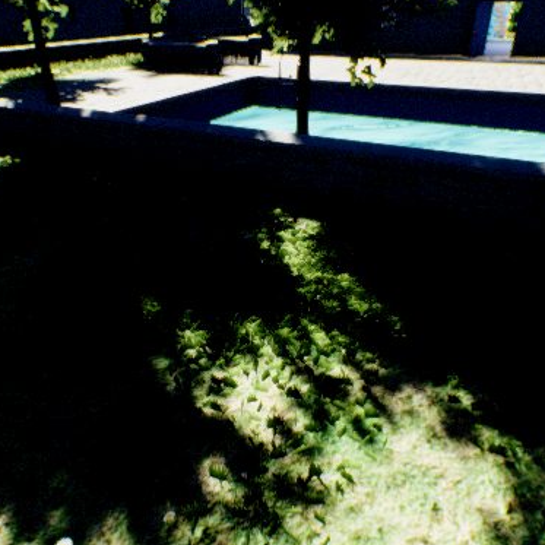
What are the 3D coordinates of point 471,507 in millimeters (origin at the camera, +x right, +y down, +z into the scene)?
(1049, 1244, 2529)

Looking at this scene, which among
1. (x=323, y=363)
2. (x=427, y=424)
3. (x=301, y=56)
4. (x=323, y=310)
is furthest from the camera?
(x=301, y=56)

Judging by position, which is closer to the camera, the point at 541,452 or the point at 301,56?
the point at 541,452

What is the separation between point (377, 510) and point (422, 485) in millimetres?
316

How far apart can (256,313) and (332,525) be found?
193 centimetres

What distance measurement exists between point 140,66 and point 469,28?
1492 cm

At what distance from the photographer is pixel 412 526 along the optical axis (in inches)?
95.9

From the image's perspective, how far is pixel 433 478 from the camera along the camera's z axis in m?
2.68

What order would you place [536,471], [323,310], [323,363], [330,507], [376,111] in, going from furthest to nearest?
[376,111], [323,310], [323,363], [536,471], [330,507]

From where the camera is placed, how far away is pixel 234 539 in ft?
7.76

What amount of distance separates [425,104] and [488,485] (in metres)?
13.9

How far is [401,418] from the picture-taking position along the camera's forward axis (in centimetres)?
305

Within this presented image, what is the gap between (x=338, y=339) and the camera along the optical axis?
3.66 meters

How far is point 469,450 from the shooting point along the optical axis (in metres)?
2.84

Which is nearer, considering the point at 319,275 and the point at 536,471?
the point at 536,471

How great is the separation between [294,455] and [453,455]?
37.0 inches

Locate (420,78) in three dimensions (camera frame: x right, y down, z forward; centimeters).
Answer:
(503, -666, 1603)

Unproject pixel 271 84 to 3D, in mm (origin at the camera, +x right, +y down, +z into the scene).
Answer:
(-68, -6705, 16497)

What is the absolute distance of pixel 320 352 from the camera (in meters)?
3.58

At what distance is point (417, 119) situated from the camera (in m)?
14.8

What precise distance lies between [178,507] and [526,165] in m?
4.62

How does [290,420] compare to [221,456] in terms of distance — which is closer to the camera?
[221,456]

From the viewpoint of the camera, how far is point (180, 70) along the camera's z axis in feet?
59.5
